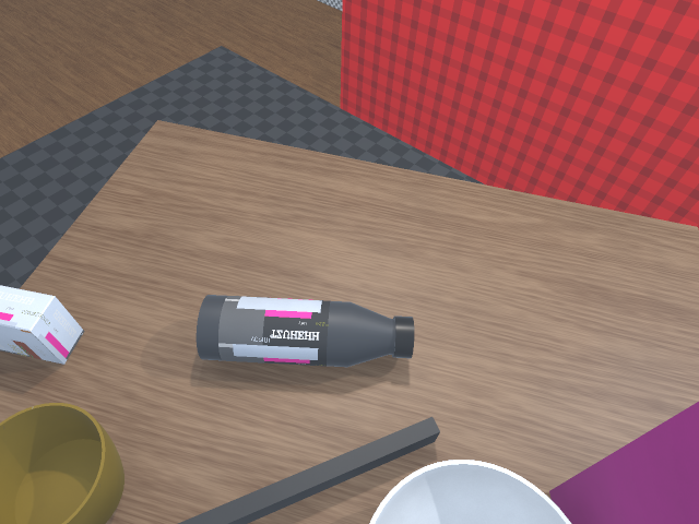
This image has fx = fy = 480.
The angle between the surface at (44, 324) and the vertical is 0°.
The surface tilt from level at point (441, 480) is 68°.
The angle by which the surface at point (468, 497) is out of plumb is 36°.
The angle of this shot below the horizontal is 53°.
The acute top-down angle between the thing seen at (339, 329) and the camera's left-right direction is 2°.
